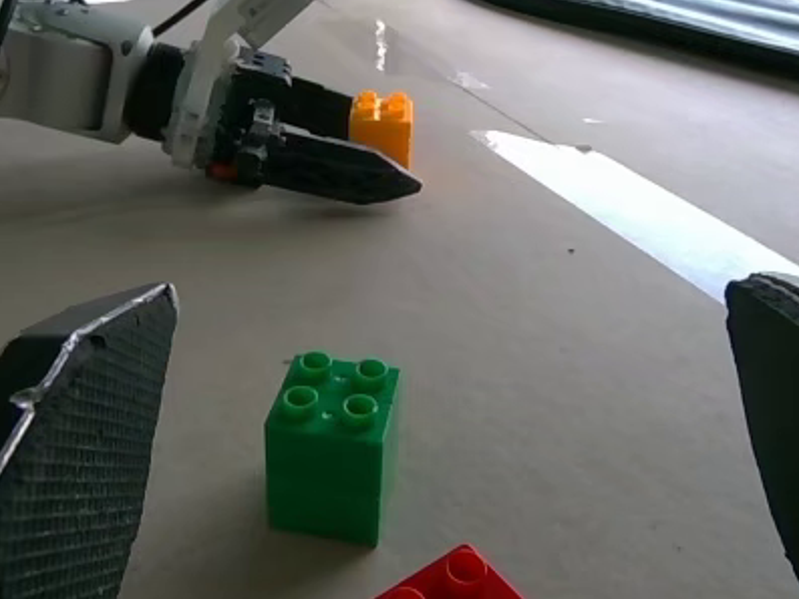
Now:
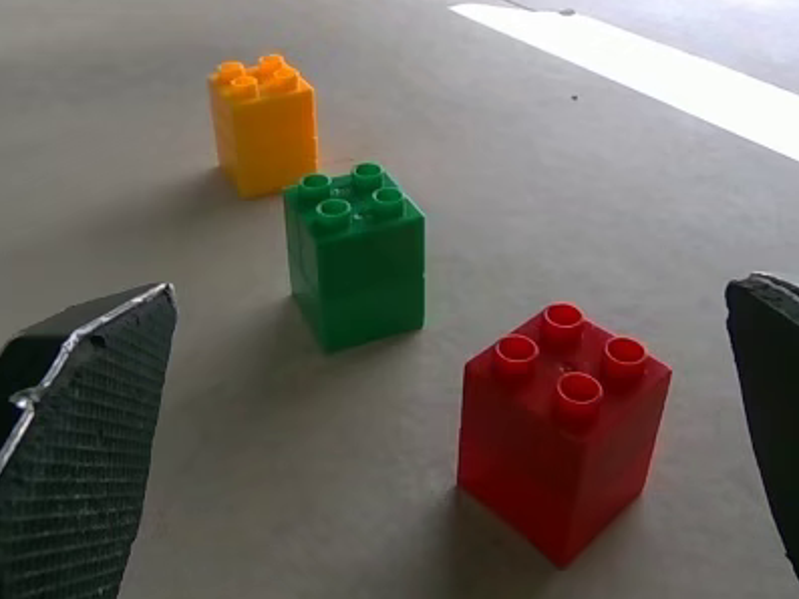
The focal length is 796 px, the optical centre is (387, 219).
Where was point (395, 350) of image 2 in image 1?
[325, 542]
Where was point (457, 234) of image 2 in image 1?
[418, 407]
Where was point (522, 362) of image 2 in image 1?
out of view
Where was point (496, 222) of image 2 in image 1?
[459, 396]
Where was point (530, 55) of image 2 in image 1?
[537, 196]
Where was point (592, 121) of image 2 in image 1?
[584, 283]
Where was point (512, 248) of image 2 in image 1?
[469, 430]
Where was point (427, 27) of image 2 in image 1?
[442, 153]
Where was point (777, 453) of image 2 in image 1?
on the gripper
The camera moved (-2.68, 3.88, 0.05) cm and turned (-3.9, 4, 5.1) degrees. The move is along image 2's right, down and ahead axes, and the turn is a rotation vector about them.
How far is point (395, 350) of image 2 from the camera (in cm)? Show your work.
Match in image 1: (325, 542)
Lens distortion: small
With the camera's turn undone = (325, 542) rotated by (3.9, -4, -5.1) degrees = (297, 489)
Disparity in y = 489 - 350 = 139 px
Pixels from centre = 489 - 219 = 270 px
Depth = (focal length * move down - pixels from centre * move ahead) / disparity = (796 * 3.88 - 270 * 0.05) / 139 = (3088.48 - 13.5) / 139 = 3074.98 / 139 = 22.1 cm
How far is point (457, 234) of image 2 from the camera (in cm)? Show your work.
Match in image 1: (418, 407)
Lens distortion: small
With the camera's turn undone = (418, 407) rotated by (3.9, -4, -5.1) degrees = (376, 350)
Disparity in y = 350 - 234 = 116 px
Pixels from centre = 350 - 219 = 131 px
Depth = (focal length * move down - pixels from centre * move ahead) / disparity = (796 * 3.88 - 131 * 0.05) / 116 = (3088.48 - 6.55) / 116 = 3081.93 / 116 = 26.6 cm
